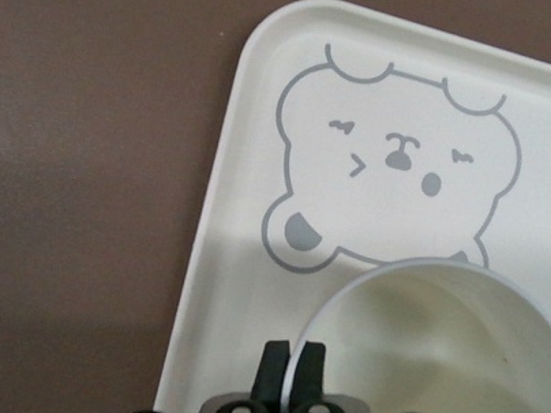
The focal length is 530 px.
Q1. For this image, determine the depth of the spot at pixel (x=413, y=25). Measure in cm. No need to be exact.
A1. approx. 20 cm

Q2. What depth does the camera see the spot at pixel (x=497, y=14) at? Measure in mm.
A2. approx. 215 mm

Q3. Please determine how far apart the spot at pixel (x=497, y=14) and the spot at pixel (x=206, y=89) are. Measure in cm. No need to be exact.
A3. approx. 13 cm

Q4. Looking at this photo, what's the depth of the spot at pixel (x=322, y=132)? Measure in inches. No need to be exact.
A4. approx. 8 in

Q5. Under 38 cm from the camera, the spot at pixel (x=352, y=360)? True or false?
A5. true

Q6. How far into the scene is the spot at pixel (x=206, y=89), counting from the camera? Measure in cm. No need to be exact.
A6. approx. 21 cm

